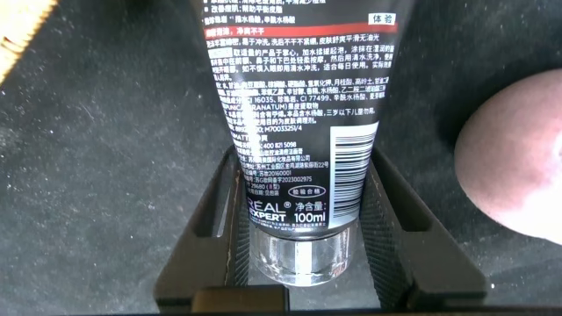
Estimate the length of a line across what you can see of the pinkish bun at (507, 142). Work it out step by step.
Real span ≈ 5.5 cm
Edges: (507, 87), (507, 227)
Span in pixels = 227 − 87 = 140 px
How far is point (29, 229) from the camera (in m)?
0.163
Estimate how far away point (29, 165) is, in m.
0.137
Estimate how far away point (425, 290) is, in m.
0.063
